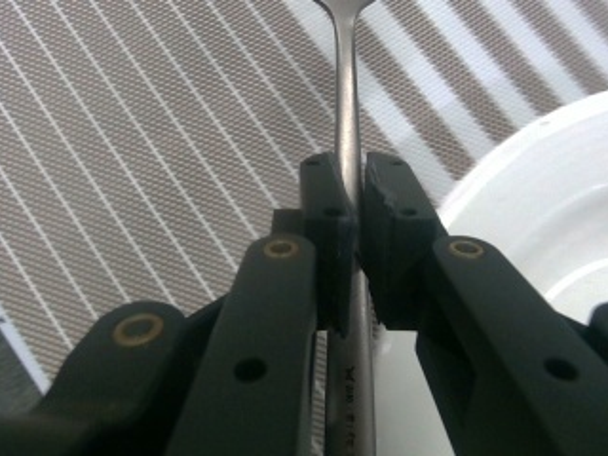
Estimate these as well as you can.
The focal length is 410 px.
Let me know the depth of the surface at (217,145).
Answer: Approximately 6.2 inches.
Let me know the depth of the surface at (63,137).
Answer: Approximately 6.2 inches.
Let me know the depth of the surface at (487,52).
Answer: Approximately 6.5 inches.
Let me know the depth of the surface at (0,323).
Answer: Approximately 5.8 inches.
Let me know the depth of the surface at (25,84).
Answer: Approximately 6.3 inches.
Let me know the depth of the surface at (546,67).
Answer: Approximately 6.4 inches.
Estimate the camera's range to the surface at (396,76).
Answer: The surface at (396,76) sits about 6.4 inches away.
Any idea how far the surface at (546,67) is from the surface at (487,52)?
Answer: Roughly 1.0 inches.
